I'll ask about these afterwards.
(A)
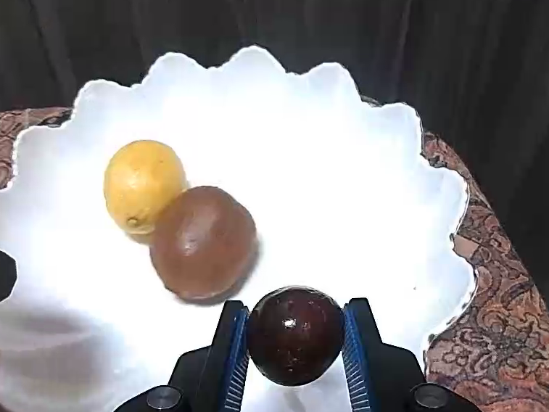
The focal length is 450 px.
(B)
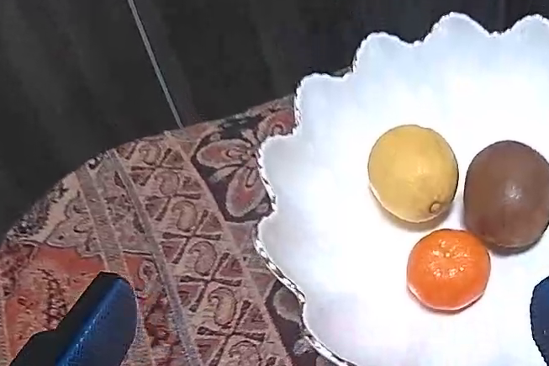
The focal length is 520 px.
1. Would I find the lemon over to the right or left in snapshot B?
right
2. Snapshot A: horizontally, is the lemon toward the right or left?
left
